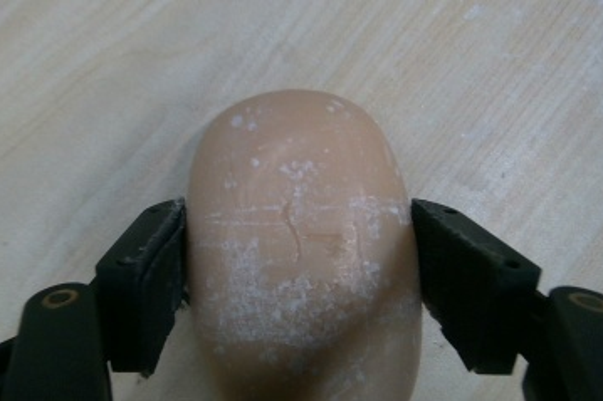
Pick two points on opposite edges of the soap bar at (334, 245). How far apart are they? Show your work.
Physical span: about 5.0 cm
Edges: (188, 245), (414, 245)
Span in pixels = 414 - 188 = 226 px
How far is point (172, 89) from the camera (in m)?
0.116
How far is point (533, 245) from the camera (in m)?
0.111
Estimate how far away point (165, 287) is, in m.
0.076
